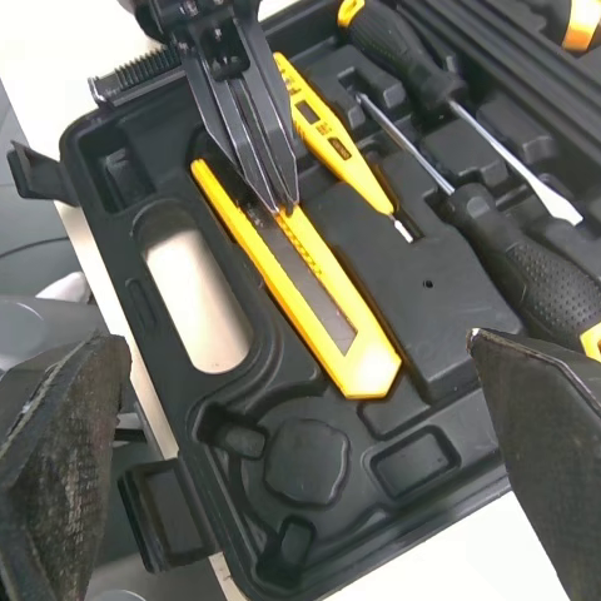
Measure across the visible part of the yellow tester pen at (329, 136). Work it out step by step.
Physical size ≈ 1.7 cm
Opposite edges: (313, 150), (343, 126)
Size in the image = sqrt((343 - 313)^2 + (150 - 126)^2) = 38 px
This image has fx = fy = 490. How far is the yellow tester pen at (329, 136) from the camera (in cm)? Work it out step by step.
Depth = focal length * physical size / size in the image = 490 * 1.7 / 38 = 21.9 cm
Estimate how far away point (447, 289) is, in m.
0.17
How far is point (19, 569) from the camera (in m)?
0.06
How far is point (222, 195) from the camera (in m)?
0.21
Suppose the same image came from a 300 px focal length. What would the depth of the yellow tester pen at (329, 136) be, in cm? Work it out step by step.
Depth = focal length * physical size / size in the image = 300 * 1.7 / 38 = 13.4 cm
